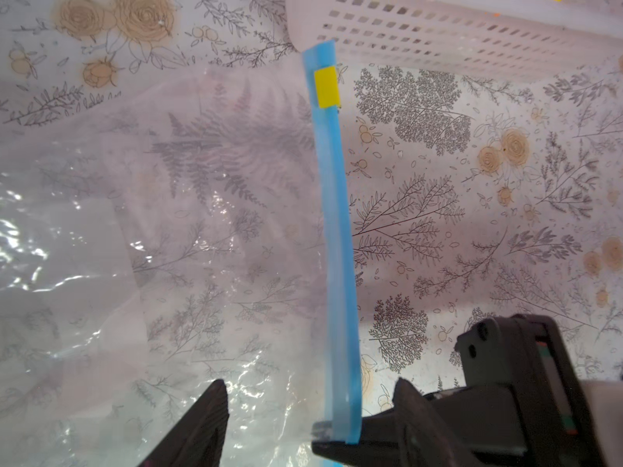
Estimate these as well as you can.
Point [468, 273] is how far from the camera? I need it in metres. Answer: around 0.258 metres
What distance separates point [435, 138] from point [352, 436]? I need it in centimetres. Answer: around 25.5 centimetres
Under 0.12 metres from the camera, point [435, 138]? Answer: no
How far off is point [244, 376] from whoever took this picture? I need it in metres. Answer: around 0.197 metres
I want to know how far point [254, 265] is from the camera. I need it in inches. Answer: around 8.2 inches
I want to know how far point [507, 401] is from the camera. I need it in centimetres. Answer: around 9.6 centimetres
